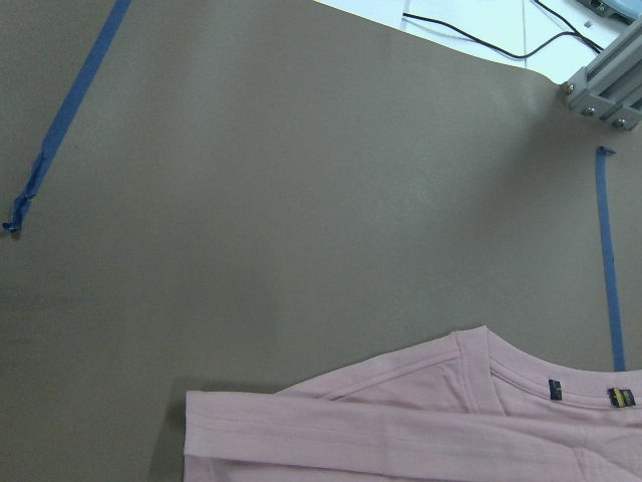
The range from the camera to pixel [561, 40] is 629 mm.
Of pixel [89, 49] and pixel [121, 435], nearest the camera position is pixel [121, 435].
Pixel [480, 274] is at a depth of 326 mm.
